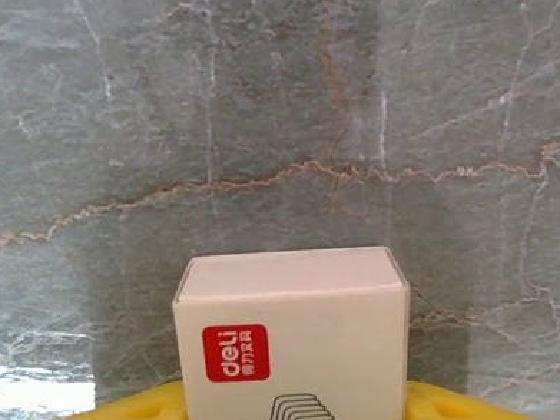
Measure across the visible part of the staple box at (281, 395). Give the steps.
True size ~ 3.1 cm
Edge pixels: (185, 395), (404, 395)
Size in the image = 404 - 185 = 219 px
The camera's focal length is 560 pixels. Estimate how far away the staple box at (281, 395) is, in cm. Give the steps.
Distance from the camera = focal length * true size / size in the image = 560 * 3.1 / 219 = 7.9 cm
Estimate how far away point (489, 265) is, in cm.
8.9
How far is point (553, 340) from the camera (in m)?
0.094
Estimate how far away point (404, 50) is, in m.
0.078
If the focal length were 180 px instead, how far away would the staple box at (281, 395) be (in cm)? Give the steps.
Distance from the camera = focal length * true size / size in the image = 180 * 3.1 / 219 = 2.5 cm
